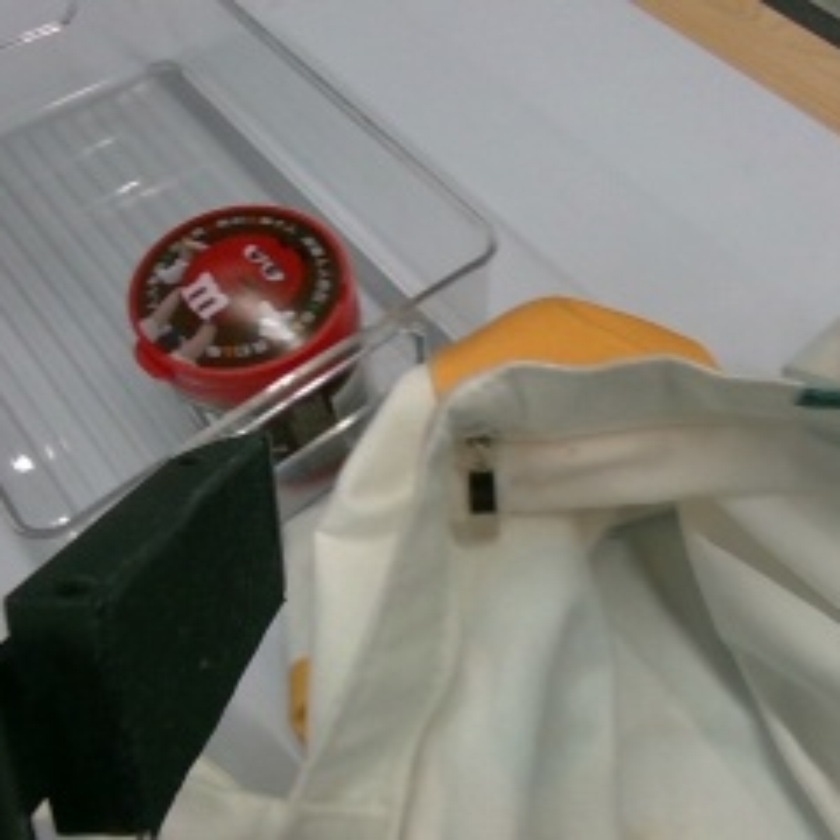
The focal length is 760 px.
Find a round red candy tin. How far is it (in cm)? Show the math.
Position in the image: (243, 299)
Endpoints: (137, 358), (334, 238)
Size in the image = √((334 - 137)² + (358 - 238)²) = 231 px
Real size ≈ 6.7 cm
Depth = focal length × real size / size in the image = 760 × 6.7 / 231 = 22.0 cm
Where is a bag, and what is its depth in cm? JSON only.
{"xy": [715, 540], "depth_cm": 23.7}
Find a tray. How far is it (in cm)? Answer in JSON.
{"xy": [134, 120], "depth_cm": 36.6}
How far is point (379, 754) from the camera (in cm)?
17.8
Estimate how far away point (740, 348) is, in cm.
32.1
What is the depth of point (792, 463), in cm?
21.3
